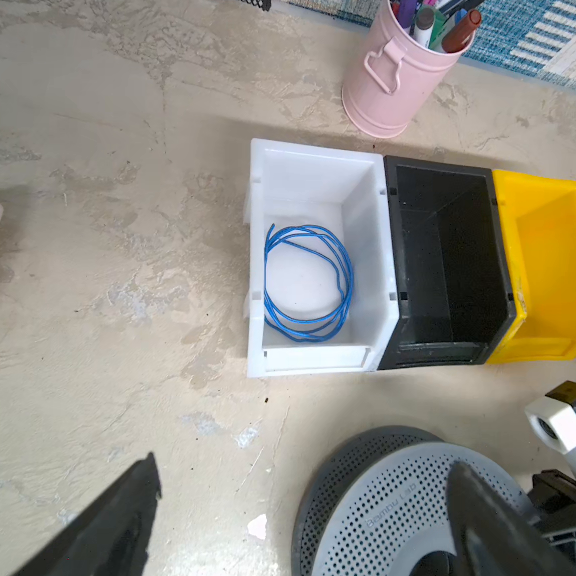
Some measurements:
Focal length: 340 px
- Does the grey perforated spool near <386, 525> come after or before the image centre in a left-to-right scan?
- after
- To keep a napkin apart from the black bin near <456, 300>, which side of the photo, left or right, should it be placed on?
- left
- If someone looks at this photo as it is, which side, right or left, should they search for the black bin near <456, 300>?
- right
